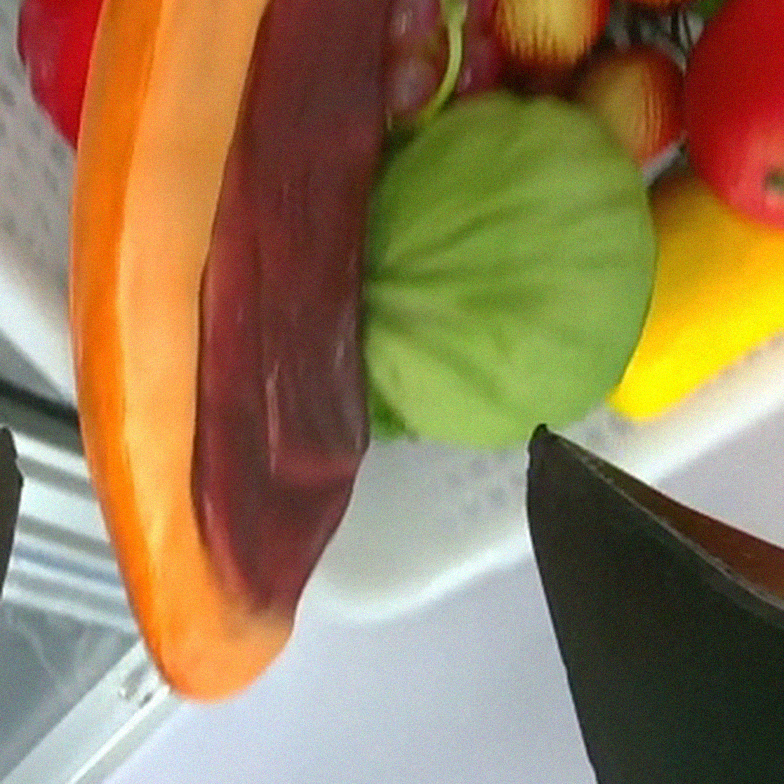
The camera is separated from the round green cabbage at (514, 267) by 22.4 centimeters.
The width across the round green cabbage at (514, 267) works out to 7.3 centimeters.
